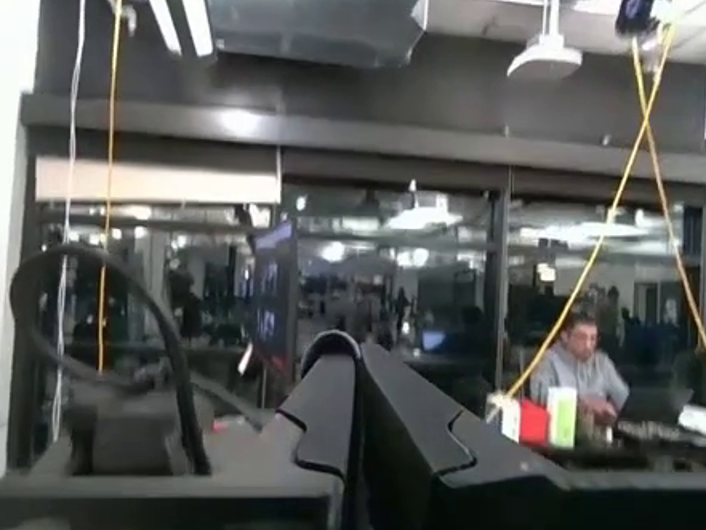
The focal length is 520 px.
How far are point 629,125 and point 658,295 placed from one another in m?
1.220

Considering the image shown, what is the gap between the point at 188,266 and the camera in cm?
337.8

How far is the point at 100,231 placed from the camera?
3.246 m

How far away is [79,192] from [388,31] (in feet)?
6.932

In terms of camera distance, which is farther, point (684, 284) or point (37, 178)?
point (684, 284)

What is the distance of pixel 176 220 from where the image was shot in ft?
11.005

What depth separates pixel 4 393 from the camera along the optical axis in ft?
9.356

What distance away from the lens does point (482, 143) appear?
3.552 m

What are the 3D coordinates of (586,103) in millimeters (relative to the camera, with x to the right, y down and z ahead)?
(1607, -1119, 3724)

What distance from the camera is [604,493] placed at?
3.6 cm

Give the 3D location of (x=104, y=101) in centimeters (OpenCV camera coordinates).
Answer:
(-154.3, -101.4, 309.1)

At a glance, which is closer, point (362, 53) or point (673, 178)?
point (362, 53)

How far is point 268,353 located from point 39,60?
293.8cm

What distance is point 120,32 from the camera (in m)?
3.120

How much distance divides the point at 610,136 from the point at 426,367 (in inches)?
80.96

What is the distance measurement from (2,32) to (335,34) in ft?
6.412

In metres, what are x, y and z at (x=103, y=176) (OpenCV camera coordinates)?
(-1.596, -0.562, 3.175)

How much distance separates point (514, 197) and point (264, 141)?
1.778 meters

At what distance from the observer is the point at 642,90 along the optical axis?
377.3cm

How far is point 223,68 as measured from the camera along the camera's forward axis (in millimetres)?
3245
